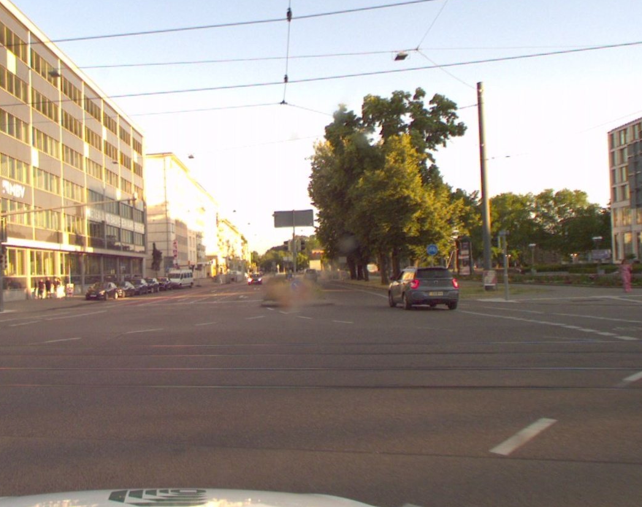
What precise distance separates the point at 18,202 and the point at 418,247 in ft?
96.8

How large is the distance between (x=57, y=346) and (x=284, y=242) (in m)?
20.2

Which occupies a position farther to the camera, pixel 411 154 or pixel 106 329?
pixel 411 154

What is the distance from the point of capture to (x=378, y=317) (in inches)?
762

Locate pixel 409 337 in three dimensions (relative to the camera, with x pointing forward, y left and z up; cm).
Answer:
(1337, -164, -173)

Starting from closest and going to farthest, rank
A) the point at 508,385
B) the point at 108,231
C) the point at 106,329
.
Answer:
the point at 508,385
the point at 106,329
the point at 108,231

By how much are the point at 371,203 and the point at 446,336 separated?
1282 inches

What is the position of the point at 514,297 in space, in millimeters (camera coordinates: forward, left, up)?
(34095, -9065, -2221)

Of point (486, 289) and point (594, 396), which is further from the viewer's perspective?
point (486, 289)

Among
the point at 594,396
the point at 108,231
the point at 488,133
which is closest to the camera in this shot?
the point at 594,396

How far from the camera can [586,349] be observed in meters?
11.5

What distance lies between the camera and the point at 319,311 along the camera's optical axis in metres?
22.9

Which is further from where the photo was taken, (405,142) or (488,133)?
(405,142)

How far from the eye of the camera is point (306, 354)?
10819mm

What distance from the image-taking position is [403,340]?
12.8 metres

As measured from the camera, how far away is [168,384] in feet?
25.5

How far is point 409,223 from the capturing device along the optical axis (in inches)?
1710

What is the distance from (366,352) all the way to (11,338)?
8421mm

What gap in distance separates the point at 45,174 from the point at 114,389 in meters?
45.8

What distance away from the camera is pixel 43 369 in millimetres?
8772

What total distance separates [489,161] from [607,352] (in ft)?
95.0

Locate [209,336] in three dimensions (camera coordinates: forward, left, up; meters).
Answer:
(13.63, 2.63, -1.90)

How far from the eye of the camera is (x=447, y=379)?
8569 millimetres
